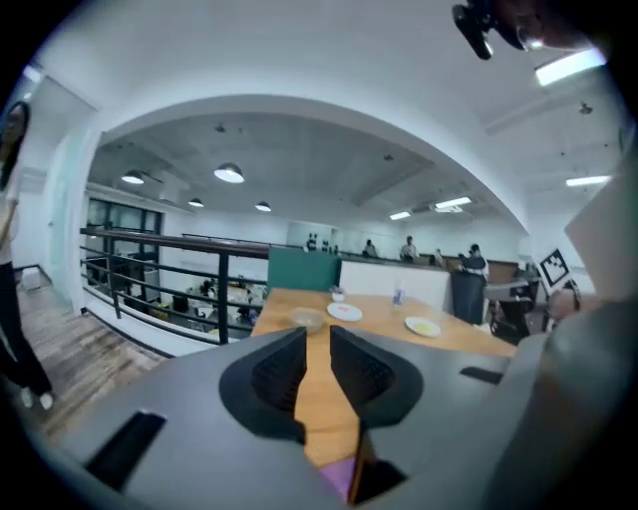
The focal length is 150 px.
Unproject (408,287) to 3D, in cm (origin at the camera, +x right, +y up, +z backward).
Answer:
(68.3, -25.1, -101.2)

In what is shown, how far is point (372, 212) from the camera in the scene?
19.395ft

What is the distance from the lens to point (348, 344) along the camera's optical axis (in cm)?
7.8

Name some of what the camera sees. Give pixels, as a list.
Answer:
- towel [340, 478]

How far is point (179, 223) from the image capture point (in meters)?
4.780

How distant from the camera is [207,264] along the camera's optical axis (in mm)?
4829

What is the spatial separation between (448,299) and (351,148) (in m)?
3.318

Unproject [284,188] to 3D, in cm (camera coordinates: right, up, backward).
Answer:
(-118.4, 237.4, -510.6)

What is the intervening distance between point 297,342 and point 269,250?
2.874 feet

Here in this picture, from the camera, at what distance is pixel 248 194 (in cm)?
510.1

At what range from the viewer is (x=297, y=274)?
0.922 meters

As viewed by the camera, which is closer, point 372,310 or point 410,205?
point 372,310

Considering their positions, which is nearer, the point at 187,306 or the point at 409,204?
the point at 187,306

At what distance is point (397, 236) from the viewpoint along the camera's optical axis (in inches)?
243.22

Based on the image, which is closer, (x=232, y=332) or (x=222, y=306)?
(x=222, y=306)

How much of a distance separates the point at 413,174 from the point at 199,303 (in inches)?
269.27

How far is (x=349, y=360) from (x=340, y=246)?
5.906 m

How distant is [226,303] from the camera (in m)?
0.934
